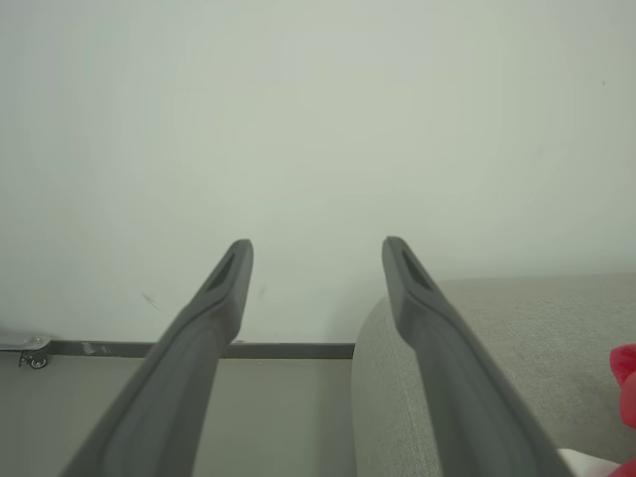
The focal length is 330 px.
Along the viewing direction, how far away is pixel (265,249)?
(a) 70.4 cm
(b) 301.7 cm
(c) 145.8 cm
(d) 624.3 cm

(a) 70.4 cm

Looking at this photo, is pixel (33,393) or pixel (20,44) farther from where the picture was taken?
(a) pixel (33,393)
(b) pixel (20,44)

(a) pixel (33,393)

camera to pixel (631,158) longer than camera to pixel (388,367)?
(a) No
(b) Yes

(b) Yes

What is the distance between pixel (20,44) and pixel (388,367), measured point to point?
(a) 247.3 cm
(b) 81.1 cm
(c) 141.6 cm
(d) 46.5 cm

(b) 81.1 cm

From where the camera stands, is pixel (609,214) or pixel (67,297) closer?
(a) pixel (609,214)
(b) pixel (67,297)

(a) pixel (609,214)

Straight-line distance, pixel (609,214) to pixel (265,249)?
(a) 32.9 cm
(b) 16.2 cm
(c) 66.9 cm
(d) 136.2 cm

(c) 66.9 cm

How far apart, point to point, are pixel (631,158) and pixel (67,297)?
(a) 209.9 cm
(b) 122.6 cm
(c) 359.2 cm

(b) 122.6 cm

